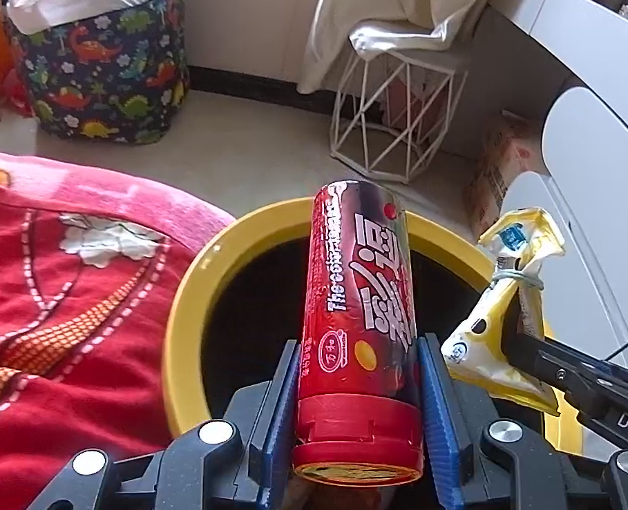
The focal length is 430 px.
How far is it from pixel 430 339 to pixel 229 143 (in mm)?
1239

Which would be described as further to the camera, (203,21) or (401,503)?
(203,21)

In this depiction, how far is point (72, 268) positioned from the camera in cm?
25.5

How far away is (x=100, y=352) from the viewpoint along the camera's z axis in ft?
0.73

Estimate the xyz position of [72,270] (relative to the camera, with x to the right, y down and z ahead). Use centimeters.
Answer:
(-16.3, 1.0, 25.3)

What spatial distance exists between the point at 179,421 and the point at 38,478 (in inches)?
3.73

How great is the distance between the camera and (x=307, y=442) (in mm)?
93

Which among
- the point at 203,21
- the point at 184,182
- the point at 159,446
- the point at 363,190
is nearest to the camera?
the point at 363,190

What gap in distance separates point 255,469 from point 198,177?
1.14m

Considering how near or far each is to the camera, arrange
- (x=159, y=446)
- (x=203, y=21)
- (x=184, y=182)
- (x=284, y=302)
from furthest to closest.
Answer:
1. (x=203, y=21)
2. (x=184, y=182)
3. (x=284, y=302)
4. (x=159, y=446)

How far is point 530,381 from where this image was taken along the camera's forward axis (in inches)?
7.48

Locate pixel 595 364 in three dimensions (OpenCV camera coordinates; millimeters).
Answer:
(145, 58, 182)

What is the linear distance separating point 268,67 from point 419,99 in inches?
22.04

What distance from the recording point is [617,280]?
0.46 metres

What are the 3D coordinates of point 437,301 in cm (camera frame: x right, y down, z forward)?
(10.1, 3.8, 33.7)

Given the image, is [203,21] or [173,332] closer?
[173,332]

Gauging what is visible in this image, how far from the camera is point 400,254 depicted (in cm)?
12.5

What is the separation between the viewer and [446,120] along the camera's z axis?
3.761 ft

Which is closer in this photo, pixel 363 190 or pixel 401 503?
pixel 363 190

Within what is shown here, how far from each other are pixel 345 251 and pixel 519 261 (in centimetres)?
13.0

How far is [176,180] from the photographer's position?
111.0cm

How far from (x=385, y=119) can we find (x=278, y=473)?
134.5 centimetres

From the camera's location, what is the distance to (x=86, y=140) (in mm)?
1125
